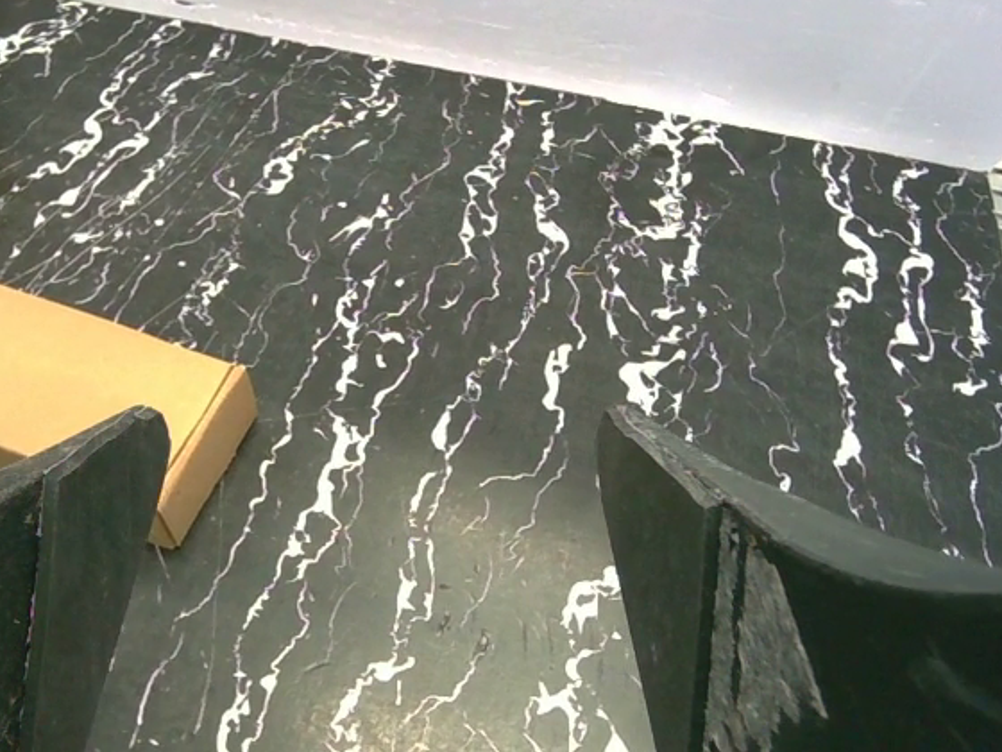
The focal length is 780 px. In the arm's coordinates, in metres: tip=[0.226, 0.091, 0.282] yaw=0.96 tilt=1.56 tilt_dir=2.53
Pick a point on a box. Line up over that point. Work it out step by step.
Box: pixel (22, 369)
Spot straight below the gripper: (408, 741)
Error right in the image ≈ -0.212 m
Error up in the image ≈ 0.176 m
Image right, in the arm's axes = (cos(yaw), sin(yaw)) = (cos(0.96), sin(0.96)) = (0.574, 0.819)
Image up, in the arm's axes = (-sin(yaw), cos(yaw)) = (-0.819, 0.574)
Move = error right × image right + error up × image up = -0.212 × (0.574, 0.819) + 0.176 × (-0.819, 0.574) = (-0.266, -0.073) m
Goal = tip + move = (0.226, 0.091) + (-0.266, -0.073) = (-0.040, 0.018) m
Length of the move = √((-0.266)² + (-0.073)²) = 0.276 m
Lined up already (within 0.02 m)? 0.276 ≥ 0.02, so no
